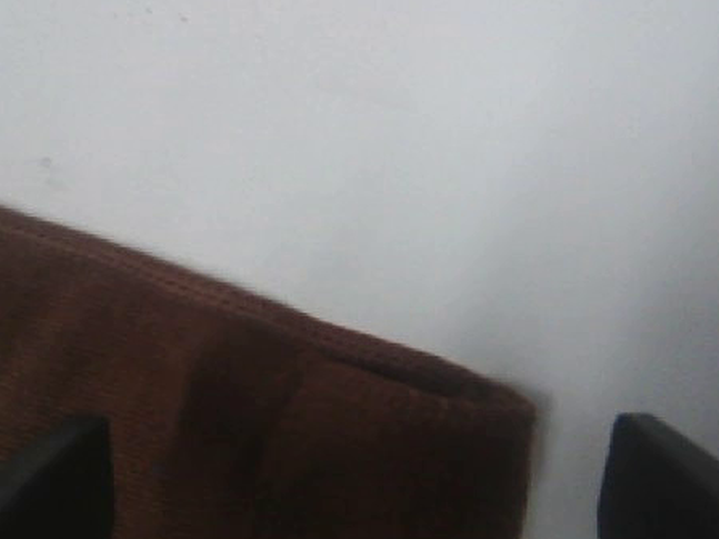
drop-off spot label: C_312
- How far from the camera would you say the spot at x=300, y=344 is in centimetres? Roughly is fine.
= 15
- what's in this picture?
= a brown piece of fabric with a stitched edge lies on a plain whitish surface, with dark gripper tips showing at the bottom corners.
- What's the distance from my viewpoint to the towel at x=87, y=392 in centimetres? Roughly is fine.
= 15
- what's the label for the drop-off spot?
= C_312
